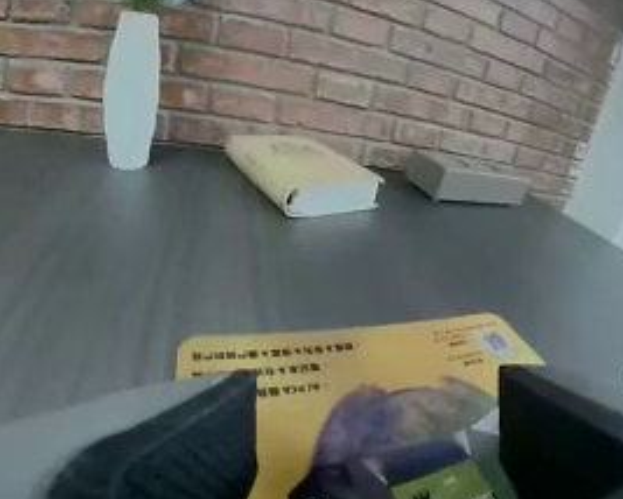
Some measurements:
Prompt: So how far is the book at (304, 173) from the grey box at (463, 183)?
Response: 30.8 centimeters

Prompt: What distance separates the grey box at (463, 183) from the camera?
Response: 58.4 centimeters

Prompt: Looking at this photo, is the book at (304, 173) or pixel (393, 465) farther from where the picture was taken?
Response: the book at (304, 173)

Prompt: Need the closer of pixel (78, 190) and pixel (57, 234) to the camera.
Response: pixel (57, 234)

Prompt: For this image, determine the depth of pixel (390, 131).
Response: 67.0 centimeters

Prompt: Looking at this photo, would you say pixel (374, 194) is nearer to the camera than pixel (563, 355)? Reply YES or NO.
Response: NO

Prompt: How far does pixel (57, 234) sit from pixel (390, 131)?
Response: 58.6 centimeters

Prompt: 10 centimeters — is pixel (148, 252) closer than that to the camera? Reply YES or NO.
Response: NO

